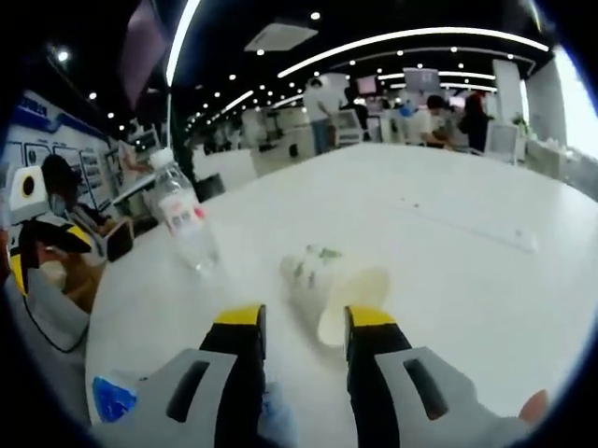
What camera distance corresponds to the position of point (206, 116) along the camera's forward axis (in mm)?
4130

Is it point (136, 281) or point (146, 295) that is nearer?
point (146, 295)

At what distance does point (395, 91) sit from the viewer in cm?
364.3

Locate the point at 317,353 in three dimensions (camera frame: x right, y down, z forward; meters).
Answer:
(0.012, 0.106, 0.132)

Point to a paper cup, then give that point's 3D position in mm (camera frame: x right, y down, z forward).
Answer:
[327,285], at (16, 41, 121)

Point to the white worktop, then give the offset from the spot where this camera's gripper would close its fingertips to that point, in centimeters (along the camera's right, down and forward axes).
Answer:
(448, 271), offset (14.7, 0.0, 4.0)

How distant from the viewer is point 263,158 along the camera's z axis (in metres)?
4.998

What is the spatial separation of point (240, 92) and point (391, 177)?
531.4 cm

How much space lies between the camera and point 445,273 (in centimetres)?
16.7

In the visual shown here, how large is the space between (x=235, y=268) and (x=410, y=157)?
0.649m

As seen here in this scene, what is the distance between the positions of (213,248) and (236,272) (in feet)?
0.187

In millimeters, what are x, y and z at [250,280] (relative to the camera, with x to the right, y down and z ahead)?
(-62, 72, 226)

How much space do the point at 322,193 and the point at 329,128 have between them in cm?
313.5

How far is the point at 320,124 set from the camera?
3.161m

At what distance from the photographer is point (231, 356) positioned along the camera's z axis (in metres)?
0.061

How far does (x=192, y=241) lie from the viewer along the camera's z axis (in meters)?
0.235

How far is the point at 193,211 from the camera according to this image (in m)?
0.229

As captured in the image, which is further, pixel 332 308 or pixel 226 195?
pixel 226 195

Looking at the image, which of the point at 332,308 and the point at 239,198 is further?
the point at 239,198
